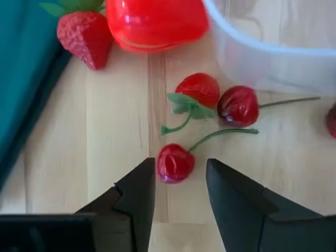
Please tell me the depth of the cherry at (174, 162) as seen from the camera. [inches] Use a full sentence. The range from the camera to the cherry at (174, 162) is 4.8 in.
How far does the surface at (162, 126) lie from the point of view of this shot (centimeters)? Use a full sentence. The surface at (162, 126) appears at a camera distance of 14.5 cm.
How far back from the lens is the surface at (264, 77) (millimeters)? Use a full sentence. Looking through the camera, the surface at (264, 77) is about 136 mm away.
